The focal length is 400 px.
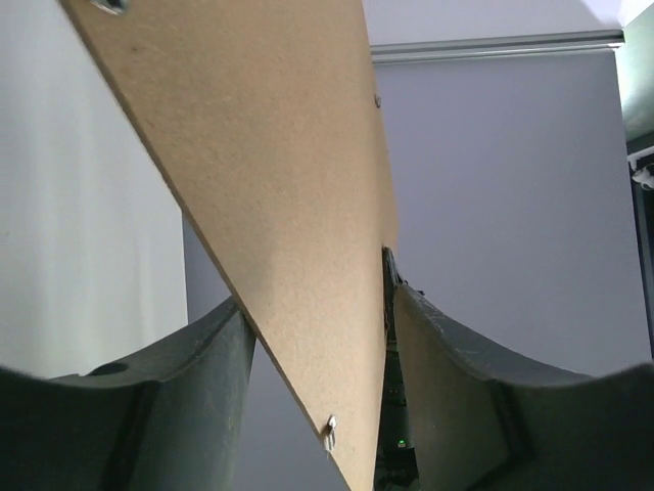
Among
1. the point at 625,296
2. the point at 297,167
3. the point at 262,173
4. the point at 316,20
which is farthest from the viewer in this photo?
the point at 625,296

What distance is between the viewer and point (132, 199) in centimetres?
54.5

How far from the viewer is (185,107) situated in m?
0.10

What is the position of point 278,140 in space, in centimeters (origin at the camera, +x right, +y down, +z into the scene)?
(-2.0, -4.1, 15.0)

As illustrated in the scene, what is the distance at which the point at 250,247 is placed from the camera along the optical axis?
12.8cm

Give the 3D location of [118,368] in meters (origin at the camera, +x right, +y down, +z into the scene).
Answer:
(-0.041, 0.023, 0.076)

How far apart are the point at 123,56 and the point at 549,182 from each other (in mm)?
900

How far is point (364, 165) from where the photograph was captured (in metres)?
0.28

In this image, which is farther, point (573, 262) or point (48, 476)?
point (573, 262)

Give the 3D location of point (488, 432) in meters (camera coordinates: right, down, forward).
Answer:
(0.025, 0.029, 0.063)

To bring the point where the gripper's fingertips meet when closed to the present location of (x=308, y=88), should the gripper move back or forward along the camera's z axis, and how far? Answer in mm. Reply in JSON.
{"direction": "forward", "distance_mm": 31}

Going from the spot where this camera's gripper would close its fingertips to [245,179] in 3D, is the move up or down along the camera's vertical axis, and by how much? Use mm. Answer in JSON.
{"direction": "up", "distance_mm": 40}

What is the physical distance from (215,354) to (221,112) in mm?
67

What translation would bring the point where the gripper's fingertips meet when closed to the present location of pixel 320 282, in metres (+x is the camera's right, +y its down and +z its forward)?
(-0.003, -0.002, 0.037)

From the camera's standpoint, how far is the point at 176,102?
96mm

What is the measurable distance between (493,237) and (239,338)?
791 millimetres

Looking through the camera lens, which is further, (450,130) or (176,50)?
(450,130)

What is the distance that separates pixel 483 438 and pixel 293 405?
80.5 centimetres

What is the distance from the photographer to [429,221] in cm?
82.4

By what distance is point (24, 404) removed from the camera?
4.1 cm

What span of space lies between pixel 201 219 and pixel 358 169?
0.558 feet

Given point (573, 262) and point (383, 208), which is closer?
point (383, 208)

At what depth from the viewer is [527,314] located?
0.81 m

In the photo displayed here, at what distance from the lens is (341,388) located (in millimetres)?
211

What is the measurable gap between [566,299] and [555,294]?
2.5 cm

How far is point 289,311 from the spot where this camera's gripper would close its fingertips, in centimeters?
1.5

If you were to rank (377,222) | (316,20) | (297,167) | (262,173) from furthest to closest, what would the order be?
1. (377,222)
2. (316,20)
3. (297,167)
4. (262,173)
